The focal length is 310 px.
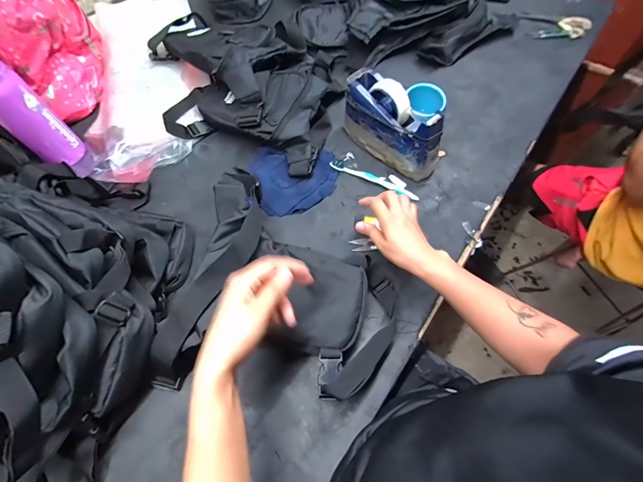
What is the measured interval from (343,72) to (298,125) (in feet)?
0.809

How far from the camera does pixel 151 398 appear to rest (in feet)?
1.428

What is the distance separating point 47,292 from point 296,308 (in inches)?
10.88

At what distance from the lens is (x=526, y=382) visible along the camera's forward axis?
24.2cm

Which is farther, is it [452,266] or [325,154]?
[325,154]

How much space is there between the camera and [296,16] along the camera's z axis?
787 millimetres

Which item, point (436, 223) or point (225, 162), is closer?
point (436, 223)

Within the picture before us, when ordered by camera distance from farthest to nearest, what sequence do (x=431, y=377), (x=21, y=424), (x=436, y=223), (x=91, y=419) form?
(x=436, y=223), (x=431, y=377), (x=91, y=419), (x=21, y=424)

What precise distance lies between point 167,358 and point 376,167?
478mm

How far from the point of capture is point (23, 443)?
287mm

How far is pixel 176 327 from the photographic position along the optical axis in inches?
16.12

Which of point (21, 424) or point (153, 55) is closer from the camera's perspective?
point (21, 424)

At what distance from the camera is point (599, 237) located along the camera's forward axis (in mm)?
729

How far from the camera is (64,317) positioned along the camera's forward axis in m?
0.333

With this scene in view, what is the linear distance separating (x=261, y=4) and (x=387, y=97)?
568 mm

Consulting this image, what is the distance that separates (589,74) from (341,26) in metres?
0.794

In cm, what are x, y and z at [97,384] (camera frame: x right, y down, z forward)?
(-26.3, 16.8, 36.3)

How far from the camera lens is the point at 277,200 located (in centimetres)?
58.3

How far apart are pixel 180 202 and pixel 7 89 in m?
0.314

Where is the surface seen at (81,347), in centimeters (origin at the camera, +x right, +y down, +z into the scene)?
(-25.9, 11.5, 33.4)

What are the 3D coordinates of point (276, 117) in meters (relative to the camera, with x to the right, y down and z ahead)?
(-0.089, -0.240, 0.610)

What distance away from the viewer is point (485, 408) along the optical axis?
0.237m

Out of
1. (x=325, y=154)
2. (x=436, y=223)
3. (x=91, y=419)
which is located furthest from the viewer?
(x=325, y=154)
